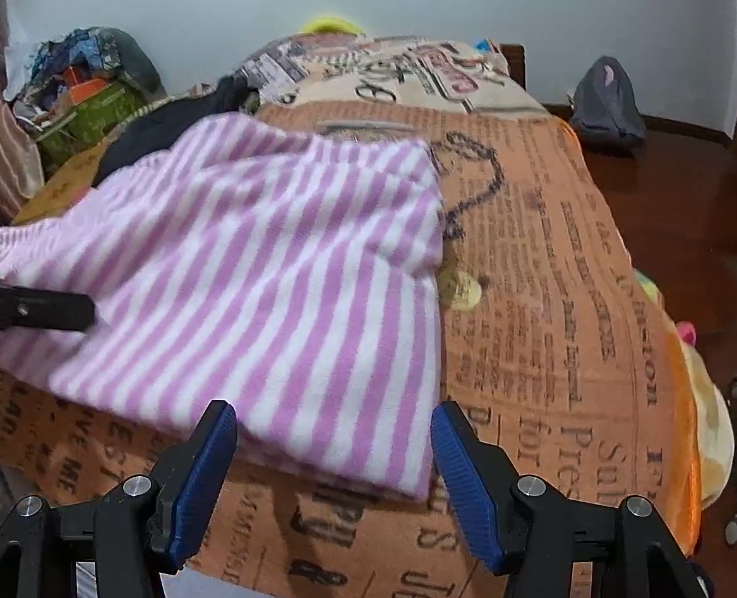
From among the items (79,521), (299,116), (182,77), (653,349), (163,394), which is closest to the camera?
(79,521)

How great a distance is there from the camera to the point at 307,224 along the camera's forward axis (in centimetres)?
19.8

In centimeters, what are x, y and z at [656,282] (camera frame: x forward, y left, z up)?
(87.5, -81.8, 5.5)

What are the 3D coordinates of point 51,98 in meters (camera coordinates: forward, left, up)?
(1.243, 1.532, 1.030)

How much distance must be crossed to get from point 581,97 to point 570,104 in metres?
0.195

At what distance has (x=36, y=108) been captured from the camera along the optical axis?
1251 mm

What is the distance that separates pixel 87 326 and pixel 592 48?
6.642 feet

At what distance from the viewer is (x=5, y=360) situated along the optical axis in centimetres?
13.2

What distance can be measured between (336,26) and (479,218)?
156.5 centimetres

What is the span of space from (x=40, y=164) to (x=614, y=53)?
283.0cm

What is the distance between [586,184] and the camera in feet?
1.105

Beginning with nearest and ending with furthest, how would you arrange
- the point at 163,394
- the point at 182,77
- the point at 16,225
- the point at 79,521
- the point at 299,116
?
the point at 79,521
the point at 163,394
the point at 299,116
the point at 16,225
the point at 182,77

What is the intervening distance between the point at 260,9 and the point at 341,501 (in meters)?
1.858

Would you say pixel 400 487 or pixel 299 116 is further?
pixel 299 116

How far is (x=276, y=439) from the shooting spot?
126mm

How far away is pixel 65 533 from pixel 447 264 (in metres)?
0.249

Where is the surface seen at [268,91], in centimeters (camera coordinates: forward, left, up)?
(69.0, 19.3, 42.4)

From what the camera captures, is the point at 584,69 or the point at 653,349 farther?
the point at 584,69

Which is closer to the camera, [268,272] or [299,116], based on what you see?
[268,272]

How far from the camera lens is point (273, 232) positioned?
193 mm

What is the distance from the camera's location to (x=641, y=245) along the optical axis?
38.39 inches

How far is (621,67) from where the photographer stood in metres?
1.256

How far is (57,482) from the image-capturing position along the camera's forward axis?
12.5 cm
